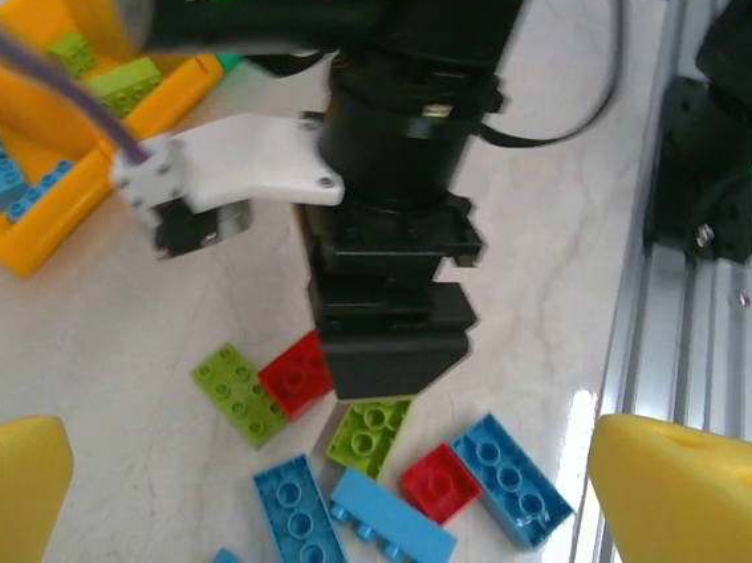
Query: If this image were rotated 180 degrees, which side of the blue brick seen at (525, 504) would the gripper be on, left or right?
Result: right
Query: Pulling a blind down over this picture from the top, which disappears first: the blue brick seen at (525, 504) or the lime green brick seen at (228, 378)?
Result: the lime green brick
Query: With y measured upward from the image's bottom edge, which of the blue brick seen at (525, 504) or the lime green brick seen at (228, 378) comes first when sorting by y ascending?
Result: the blue brick
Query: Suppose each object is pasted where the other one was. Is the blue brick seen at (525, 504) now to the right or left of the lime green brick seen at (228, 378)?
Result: left
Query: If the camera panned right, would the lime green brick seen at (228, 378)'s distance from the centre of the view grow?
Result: yes
